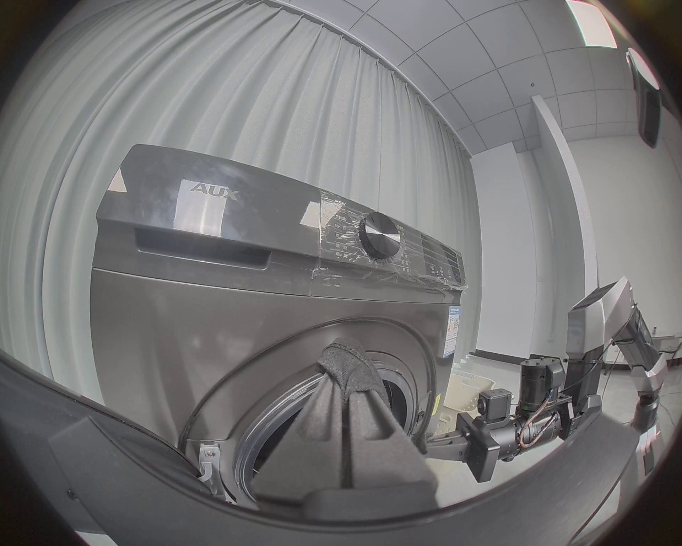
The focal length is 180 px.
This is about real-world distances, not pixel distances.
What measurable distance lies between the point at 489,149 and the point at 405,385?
136.35 inches

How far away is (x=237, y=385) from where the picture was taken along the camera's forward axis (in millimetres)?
147

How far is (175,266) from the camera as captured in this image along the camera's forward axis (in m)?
0.119

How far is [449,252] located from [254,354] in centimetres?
39.0

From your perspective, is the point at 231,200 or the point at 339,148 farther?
the point at 339,148

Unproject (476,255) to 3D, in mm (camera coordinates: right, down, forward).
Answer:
(1648, -205, 1918)

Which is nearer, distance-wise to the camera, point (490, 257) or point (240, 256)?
point (240, 256)

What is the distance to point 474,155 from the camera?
7.213 ft

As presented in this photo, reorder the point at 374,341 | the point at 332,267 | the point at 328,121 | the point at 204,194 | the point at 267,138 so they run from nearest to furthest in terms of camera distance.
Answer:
the point at 204,194 < the point at 332,267 < the point at 374,341 < the point at 267,138 < the point at 328,121

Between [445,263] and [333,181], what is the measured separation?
0.682 metres

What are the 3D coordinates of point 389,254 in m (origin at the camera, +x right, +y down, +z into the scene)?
(0.060, -0.022, 0.218)

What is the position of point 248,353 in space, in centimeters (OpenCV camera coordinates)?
(-8.4, 7.5, 15.1)

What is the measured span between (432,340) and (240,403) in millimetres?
317

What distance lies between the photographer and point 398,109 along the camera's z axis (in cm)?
120.7

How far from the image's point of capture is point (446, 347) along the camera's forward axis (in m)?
0.342

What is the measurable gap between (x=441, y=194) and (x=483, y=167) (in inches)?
64.36

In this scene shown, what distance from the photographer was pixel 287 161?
2.291 ft

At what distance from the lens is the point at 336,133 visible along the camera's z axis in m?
0.847

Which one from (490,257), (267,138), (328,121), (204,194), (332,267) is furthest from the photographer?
(490,257)

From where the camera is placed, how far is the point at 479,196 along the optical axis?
7.032 ft

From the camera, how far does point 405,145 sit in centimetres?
118.9

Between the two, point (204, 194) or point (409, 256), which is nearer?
point (204, 194)

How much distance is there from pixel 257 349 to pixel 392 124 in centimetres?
161.8
